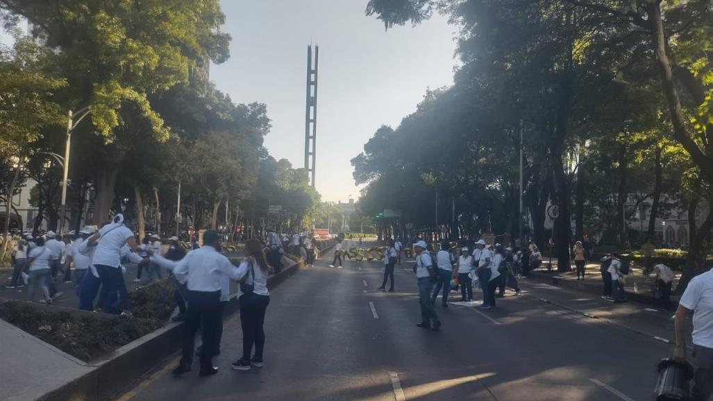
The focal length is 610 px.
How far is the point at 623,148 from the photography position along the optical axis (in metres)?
26.1

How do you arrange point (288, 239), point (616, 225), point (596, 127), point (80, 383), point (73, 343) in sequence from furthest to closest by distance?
point (616, 225) → point (288, 239) → point (596, 127) → point (73, 343) → point (80, 383)

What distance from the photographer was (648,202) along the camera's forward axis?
73.0 meters

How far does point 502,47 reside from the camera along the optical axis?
18.7m

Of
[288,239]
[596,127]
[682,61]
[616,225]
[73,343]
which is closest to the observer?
[73,343]

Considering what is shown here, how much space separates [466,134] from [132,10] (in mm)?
19202

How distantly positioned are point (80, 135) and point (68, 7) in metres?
6.87

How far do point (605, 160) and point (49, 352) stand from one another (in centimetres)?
3735

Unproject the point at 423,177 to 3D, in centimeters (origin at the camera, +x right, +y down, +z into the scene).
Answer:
(661, -227, 6097)

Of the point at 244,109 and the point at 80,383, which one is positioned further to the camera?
the point at 244,109

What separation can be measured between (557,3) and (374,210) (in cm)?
5646

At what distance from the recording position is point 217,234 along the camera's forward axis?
782 centimetres

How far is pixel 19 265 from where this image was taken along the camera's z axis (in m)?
18.4

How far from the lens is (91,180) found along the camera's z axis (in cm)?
4316

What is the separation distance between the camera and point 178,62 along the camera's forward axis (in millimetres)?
29000

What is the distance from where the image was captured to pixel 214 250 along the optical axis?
7730 mm

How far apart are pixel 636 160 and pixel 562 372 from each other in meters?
19.8

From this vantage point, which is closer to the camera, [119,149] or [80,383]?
[80,383]

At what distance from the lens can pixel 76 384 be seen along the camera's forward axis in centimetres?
595

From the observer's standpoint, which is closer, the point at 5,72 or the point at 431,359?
the point at 431,359

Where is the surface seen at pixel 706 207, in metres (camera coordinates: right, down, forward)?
(26.48, 0.53, 46.50)

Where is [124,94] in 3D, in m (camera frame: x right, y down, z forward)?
(-10.30, -4.69, 27.30)

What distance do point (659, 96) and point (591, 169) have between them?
20112 mm
